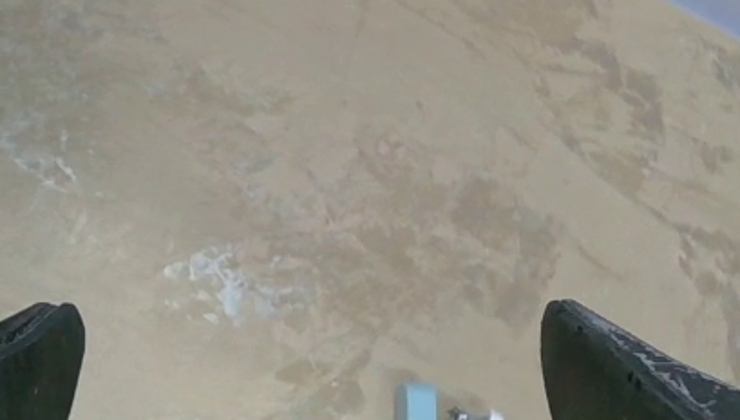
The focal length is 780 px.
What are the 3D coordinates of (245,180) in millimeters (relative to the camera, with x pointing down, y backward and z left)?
(-17, -437, 71)

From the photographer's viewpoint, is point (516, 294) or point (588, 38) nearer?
point (516, 294)

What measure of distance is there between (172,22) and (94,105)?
7.3cm

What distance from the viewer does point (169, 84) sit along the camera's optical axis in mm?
445

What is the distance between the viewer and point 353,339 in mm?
424

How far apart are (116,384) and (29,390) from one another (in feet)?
0.894

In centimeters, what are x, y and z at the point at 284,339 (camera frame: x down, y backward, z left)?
(6.8, -41.3, 4.5)

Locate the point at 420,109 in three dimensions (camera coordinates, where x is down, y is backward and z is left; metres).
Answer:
(-0.063, -0.490, -0.031)

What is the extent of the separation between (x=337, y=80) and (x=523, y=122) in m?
0.127

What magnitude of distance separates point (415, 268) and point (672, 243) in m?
0.182

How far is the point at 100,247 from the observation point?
400 mm

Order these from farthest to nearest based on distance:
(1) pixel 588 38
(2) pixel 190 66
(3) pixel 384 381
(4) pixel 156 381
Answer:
1. (1) pixel 588 38
2. (2) pixel 190 66
3. (3) pixel 384 381
4. (4) pixel 156 381

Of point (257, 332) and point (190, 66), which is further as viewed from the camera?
point (190, 66)

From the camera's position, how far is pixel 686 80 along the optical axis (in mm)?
569

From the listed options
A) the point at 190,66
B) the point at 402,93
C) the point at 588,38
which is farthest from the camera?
the point at 588,38

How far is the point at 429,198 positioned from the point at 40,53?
238mm

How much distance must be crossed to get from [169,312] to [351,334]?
0.098 m

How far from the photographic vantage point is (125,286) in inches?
15.63

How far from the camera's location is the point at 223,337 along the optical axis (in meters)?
0.403

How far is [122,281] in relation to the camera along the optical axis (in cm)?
39.7

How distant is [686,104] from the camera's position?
561mm

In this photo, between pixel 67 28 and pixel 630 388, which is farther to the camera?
pixel 67 28

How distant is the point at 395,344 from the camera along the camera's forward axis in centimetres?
43.0
